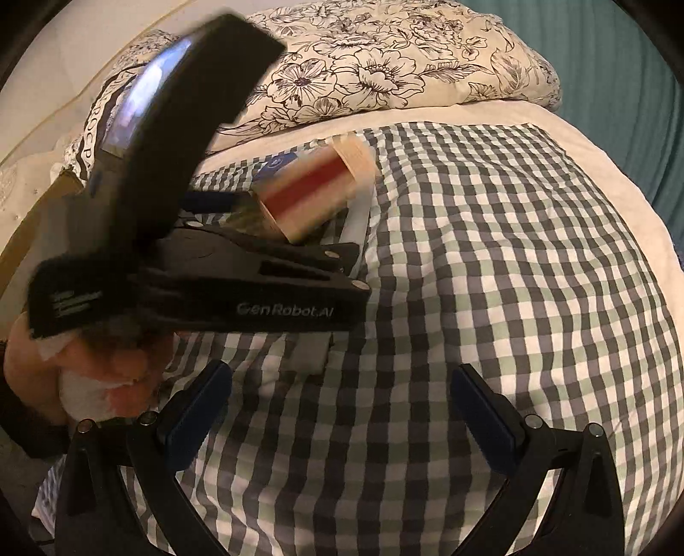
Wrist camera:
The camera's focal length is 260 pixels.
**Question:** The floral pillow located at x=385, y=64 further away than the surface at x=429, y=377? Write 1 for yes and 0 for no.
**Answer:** 1

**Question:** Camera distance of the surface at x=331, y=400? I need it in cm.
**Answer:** It's about 12.6 cm away.

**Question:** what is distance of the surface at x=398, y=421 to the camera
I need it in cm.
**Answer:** 11.0 cm from the camera.

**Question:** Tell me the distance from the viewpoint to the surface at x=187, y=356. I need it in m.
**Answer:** It's 0.157 m away.

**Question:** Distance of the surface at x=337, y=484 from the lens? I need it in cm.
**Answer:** Maybe 9.5 cm.

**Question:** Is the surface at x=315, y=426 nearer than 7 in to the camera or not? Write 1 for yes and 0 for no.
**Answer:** 1

